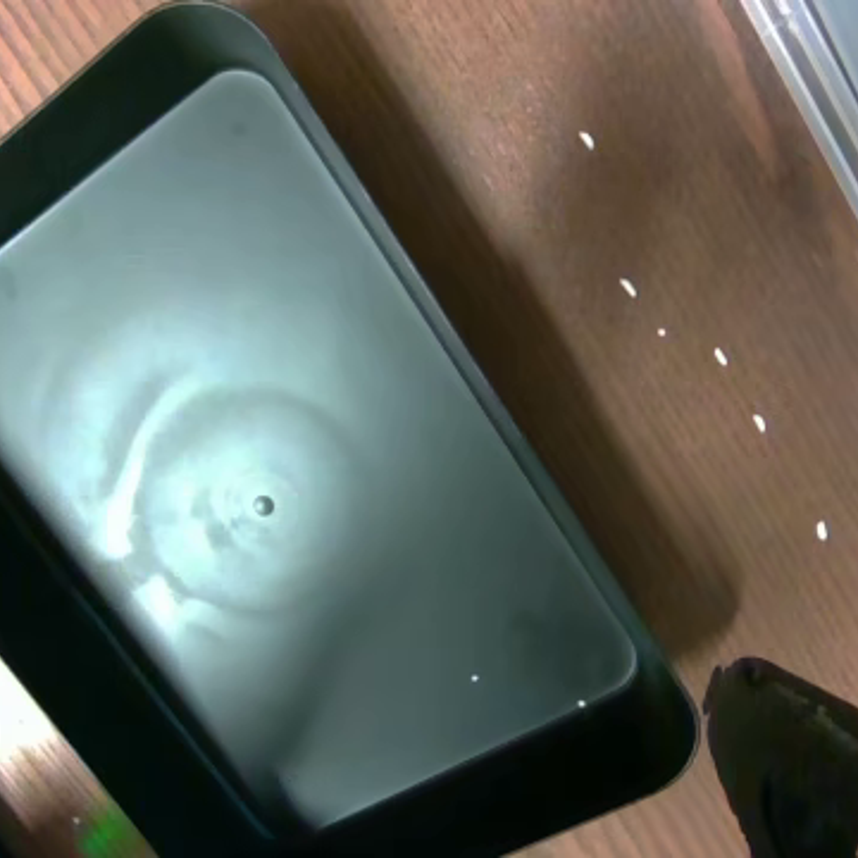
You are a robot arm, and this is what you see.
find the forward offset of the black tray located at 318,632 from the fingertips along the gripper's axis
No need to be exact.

15 centimeters

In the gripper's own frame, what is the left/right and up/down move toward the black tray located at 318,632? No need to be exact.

left 1 centimeter; down 12 centimeters

